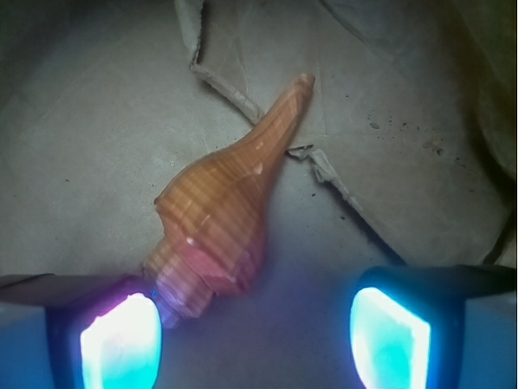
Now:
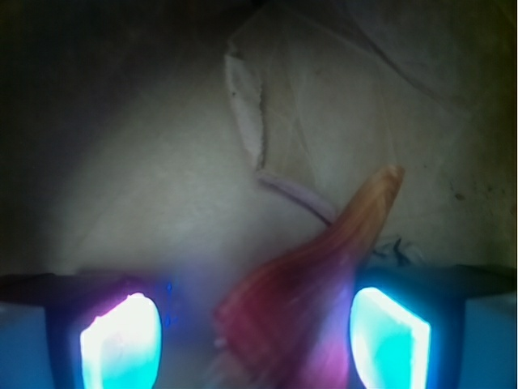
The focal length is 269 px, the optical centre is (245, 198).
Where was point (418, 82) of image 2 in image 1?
[348, 23]
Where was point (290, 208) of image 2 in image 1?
[224, 113]
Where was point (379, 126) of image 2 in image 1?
[309, 55]
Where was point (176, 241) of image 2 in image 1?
[121, 128]
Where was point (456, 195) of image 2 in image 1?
[372, 124]
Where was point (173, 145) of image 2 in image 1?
[130, 48]
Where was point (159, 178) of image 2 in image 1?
[114, 74]
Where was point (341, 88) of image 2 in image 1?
[280, 20]
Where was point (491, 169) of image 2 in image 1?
[408, 107]
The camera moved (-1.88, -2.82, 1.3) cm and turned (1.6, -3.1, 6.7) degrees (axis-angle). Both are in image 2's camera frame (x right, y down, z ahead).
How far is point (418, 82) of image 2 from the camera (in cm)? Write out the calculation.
Same point in image 1: (348, 23)
Lens distortion: too large to triangulate
Estimated depth ≈ 7.8 cm
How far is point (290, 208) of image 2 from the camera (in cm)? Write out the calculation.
Same point in image 1: (224, 113)
Lens distortion: small
Corrected for the turn = (224, 113) rotated by (-1.6, 3.1, -6.7) degrees = (229, 124)
Disparity in y = 124 - 208 = -84 px
Pixels from centre = 124 - 198 = -74 px
Depth = (focal length · move down - pixels from centre · move ahead) / disparity = (269 · (-2.82) - (-74) · 1.3) / (-84) = (-758.58 - (-96.2)) / (-84) = -662.38 / (-84) = 7.9 cm
